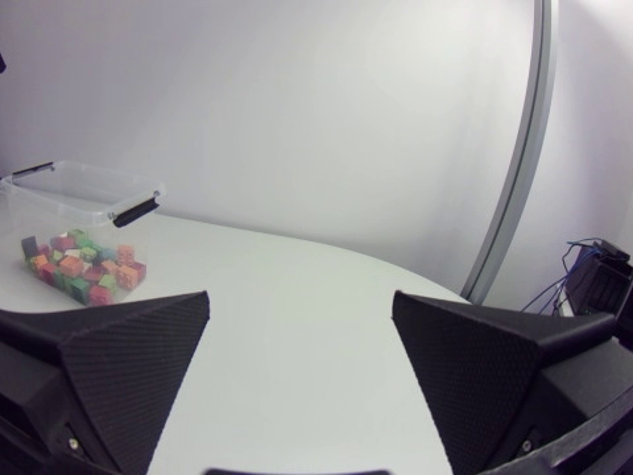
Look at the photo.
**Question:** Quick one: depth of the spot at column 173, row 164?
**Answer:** About 71.5 cm

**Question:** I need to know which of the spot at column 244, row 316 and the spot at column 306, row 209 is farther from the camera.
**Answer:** The spot at column 306, row 209

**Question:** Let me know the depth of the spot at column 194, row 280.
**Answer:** About 52.4 cm

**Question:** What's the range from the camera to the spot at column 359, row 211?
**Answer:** About 83.0 cm

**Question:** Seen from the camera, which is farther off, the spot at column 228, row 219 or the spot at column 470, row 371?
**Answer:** The spot at column 228, row 219

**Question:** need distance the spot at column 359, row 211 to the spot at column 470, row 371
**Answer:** About 77.6 cm

